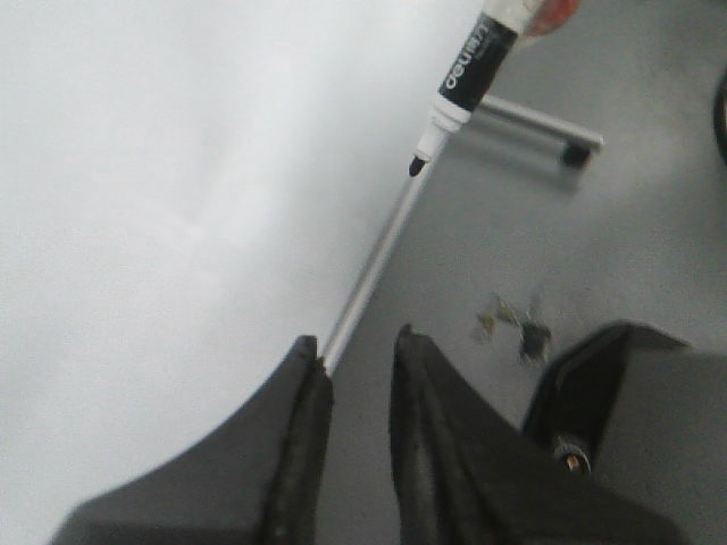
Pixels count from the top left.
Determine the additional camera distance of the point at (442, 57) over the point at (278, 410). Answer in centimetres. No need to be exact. 35
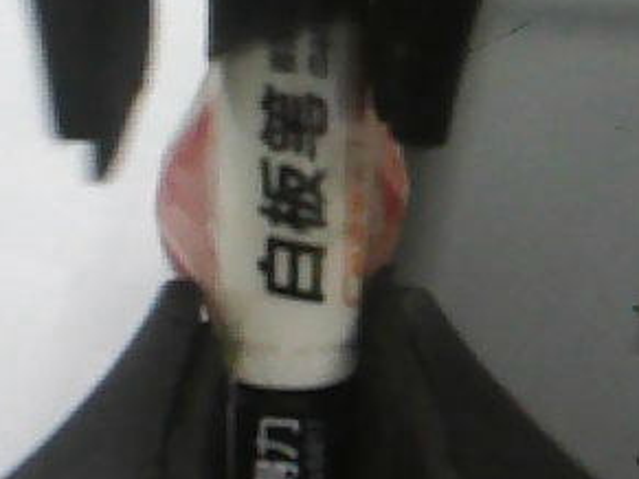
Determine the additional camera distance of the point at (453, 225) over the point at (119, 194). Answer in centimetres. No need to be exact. 81
